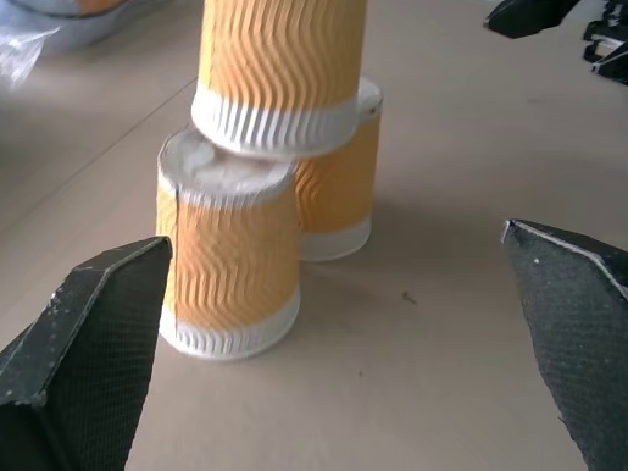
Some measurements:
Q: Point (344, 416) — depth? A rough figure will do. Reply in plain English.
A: About 202 mm.
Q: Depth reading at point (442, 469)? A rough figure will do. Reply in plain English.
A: Approximately 191 mm.
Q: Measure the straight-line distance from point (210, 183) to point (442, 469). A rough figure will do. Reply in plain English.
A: Approximately 141 mm.
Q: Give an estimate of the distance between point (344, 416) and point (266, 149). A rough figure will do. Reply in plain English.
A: Just about 114 mm.
